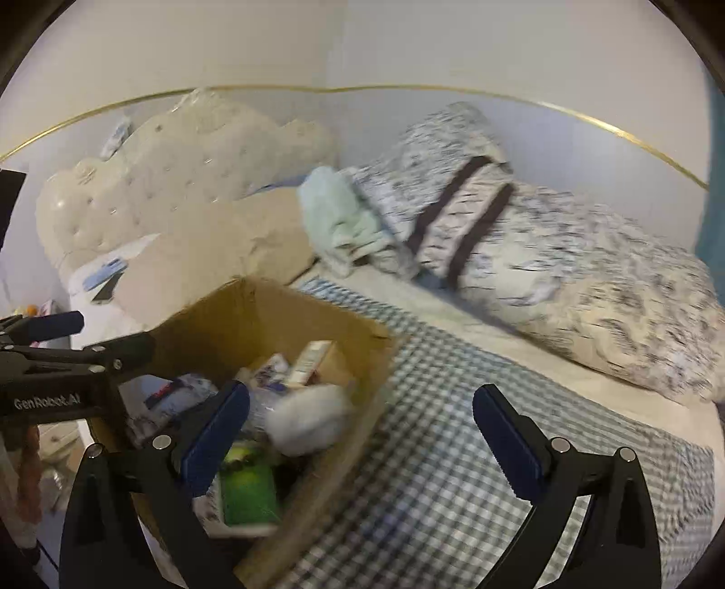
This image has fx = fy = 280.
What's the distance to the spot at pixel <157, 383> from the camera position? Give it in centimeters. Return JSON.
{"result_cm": 21.7}
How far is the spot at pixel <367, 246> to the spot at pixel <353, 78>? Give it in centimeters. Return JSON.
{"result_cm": 124.9}
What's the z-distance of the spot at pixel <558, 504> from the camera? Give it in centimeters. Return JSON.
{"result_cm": 4.0}
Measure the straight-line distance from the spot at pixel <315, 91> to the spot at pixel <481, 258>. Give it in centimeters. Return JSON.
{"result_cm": 148.5}
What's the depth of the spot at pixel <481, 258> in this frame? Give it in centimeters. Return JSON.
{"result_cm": 44.8}
